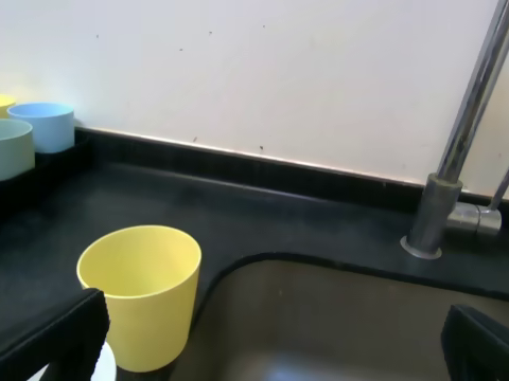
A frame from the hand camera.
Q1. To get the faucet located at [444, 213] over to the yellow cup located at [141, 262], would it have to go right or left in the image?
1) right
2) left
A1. 2) left

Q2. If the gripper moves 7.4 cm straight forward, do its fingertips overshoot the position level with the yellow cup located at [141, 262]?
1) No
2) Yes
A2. 1) No

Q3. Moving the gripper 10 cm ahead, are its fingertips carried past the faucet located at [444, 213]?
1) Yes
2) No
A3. 2) No

